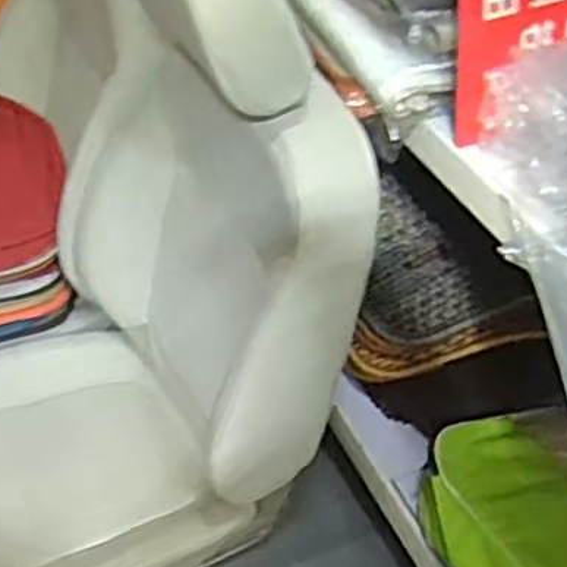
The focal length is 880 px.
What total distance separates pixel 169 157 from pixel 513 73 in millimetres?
547

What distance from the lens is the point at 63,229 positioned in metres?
1.415

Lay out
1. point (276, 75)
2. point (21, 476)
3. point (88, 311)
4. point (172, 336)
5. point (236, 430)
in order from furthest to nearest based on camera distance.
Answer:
point (88, 311) > point (172, 336) > point (21, 476) > point (236, 430) > point (276, 75)

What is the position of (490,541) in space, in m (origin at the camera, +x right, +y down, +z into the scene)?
(0.264, 0.332, 1.148)

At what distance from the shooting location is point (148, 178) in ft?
4.402

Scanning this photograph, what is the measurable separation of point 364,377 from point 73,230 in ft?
1.743

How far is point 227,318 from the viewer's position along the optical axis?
1319 mm

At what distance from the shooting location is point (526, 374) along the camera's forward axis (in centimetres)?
139.4

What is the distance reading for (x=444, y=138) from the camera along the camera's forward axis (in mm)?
1022

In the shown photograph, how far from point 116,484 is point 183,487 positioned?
0.339 ft

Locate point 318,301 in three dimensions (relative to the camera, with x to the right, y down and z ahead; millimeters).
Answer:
(41, 21, 1061)

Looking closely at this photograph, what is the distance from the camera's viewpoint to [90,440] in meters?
1.326

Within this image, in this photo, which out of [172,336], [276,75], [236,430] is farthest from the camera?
[172,336]

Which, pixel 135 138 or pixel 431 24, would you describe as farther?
pixel 135 138

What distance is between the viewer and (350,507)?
1397mm

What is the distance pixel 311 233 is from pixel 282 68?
186 millimetres

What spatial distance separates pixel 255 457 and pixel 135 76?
573 millimetres

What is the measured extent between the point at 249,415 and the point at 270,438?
5.7cm

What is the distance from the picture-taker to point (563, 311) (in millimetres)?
858

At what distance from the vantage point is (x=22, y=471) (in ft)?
4.208

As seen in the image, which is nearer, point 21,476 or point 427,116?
point 427,116

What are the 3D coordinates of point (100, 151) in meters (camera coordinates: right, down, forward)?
(-0.284, -0.204, 1.356)
